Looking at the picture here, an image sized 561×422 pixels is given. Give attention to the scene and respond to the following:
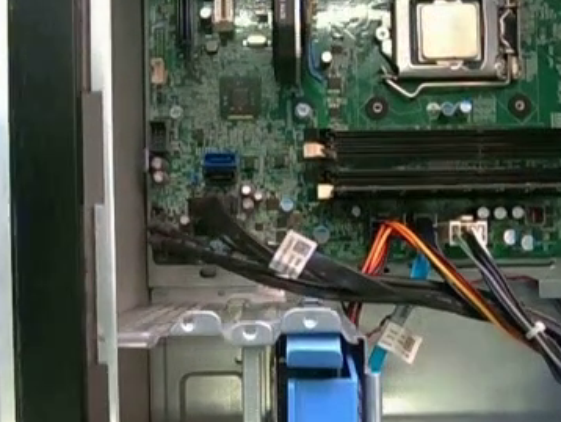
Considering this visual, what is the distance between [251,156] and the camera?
326 mm

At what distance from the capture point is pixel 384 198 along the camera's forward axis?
31.8 centimetres

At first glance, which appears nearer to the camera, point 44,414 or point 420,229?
point 44,414

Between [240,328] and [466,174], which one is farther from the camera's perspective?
[466,174]

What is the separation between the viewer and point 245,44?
1.083 feet

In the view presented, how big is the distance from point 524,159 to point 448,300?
0.319 ft

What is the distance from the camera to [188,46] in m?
0.33

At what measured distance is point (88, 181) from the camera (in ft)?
0.57

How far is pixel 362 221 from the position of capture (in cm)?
32.3

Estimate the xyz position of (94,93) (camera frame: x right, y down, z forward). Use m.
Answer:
(-0.052, -0.033, 0.175)

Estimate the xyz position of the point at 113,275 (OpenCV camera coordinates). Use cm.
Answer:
(-4.7, 1.8, 17.2)

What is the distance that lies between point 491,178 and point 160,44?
18.5 cm

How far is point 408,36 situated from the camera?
0.33 metres

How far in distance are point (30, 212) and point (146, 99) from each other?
0.17 meters

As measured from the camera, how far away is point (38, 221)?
167mm

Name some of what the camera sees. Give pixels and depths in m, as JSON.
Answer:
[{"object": "disk", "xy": [312, 389], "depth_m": 0.182}]

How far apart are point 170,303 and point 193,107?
0.10 metres

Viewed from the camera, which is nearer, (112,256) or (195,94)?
(112,256)
